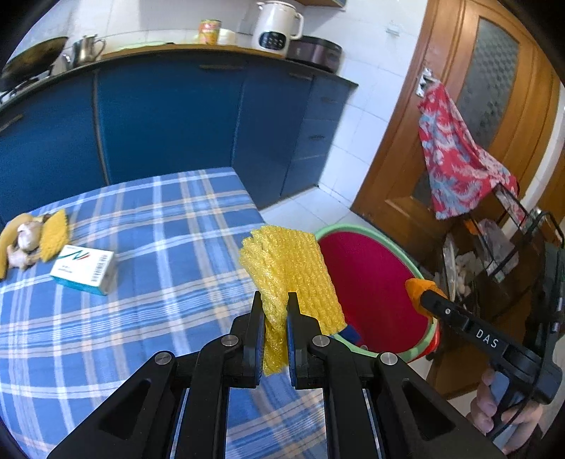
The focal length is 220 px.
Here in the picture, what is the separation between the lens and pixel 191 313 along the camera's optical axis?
19.6cm

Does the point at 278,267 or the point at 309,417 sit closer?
the point at 278,267

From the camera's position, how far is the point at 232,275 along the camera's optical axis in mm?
238

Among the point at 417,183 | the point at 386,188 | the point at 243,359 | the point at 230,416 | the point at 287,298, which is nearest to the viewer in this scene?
the point at 243,359

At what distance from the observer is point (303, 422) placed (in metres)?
0.142

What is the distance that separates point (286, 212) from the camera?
1.240m

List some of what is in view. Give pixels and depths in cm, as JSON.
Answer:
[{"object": "red bin", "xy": [374, 282], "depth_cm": 41.9}, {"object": "checked table", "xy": [148, 247], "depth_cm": 23.5}]

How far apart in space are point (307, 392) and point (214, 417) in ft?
0.527

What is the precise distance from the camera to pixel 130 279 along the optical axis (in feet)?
0.664

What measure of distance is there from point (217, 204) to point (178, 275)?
0.137m

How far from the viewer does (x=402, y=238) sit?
3.947 ft

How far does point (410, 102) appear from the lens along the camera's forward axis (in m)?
0.804

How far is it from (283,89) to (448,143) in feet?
2.468

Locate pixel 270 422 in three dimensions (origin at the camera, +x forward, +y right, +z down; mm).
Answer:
(138, -6, 155)

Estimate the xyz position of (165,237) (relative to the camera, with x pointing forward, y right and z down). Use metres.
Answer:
(0.251, -0.143, -0.004)

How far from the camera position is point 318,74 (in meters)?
0.764

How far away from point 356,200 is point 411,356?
1236 mm
